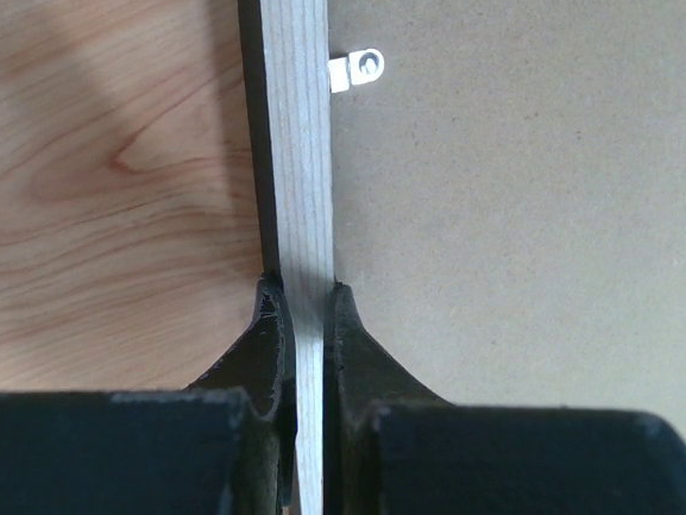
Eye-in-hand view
* **Euclidean distance to the small metal clip from fingertips:** 6 centimeters.
* **the plain brown fibreboard backing board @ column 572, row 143 horizontal offset from tool tip:** Right 8 centimeters.
* **the plain brown fibreboard backing board depth estimate:** 17 centimeters.
